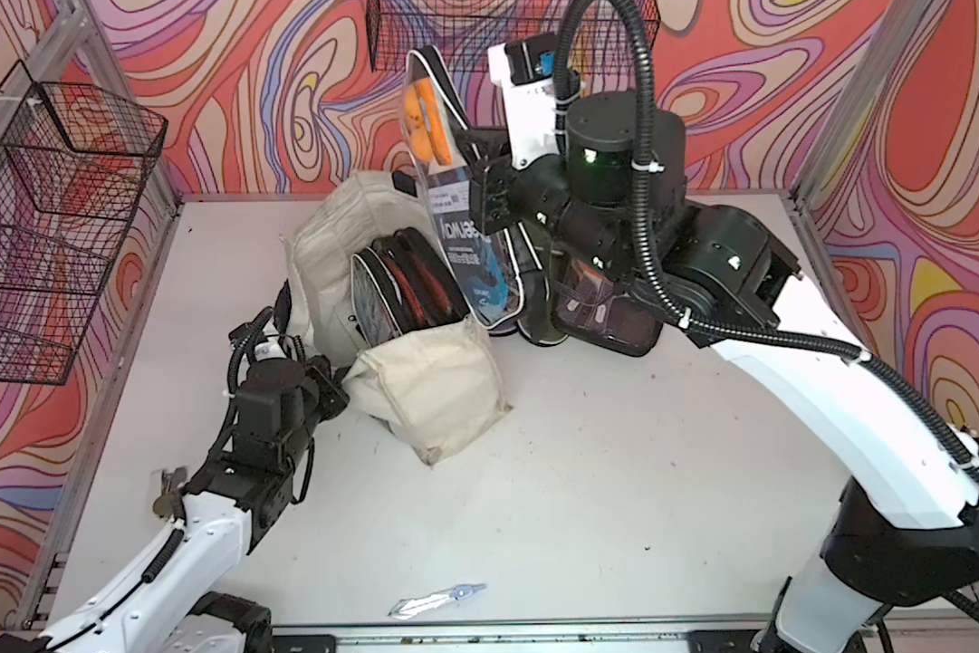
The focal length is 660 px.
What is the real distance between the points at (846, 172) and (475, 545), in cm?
88.2
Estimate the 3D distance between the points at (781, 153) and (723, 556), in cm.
72.7
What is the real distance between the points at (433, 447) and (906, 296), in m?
0.74
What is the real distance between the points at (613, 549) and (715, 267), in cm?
56.6
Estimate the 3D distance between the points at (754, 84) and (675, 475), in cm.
64.8
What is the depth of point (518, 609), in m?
0.79
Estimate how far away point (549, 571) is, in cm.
82.2
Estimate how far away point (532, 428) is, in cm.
93.5
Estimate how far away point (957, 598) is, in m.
0.47
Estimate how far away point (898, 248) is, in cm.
101.9
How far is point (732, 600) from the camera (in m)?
0.81
